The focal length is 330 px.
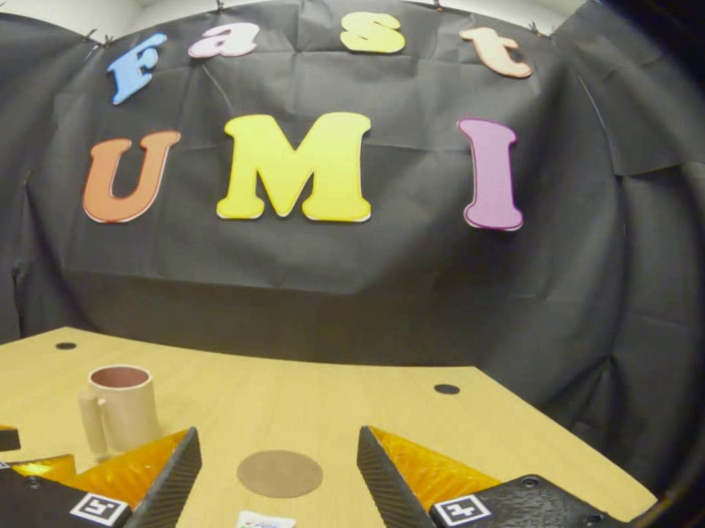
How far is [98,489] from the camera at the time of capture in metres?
0.053

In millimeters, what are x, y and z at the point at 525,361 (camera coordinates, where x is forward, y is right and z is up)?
(675, 444, -253)

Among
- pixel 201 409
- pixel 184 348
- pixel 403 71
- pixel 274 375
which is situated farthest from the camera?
pixel 403 71

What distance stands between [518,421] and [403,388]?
9.44 inches

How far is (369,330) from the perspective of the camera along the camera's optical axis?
0.683 metres

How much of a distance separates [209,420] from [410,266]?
504mm

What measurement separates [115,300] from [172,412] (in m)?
0.466

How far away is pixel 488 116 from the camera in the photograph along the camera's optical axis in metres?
0.697

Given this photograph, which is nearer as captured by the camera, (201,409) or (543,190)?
(201,409)

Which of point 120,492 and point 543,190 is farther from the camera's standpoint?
point 543,190

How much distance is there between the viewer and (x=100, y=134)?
68.6cm

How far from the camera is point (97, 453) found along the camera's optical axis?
20.7 centimetres

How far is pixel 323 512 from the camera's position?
0.711ft

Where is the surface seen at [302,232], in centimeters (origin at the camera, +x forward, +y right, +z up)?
(67.7, -10.5, 7.7)

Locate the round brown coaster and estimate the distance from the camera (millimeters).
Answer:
(279, 474), 271 millimeters

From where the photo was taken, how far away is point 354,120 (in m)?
0.700

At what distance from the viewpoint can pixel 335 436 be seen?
371 mm

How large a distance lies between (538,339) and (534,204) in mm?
361
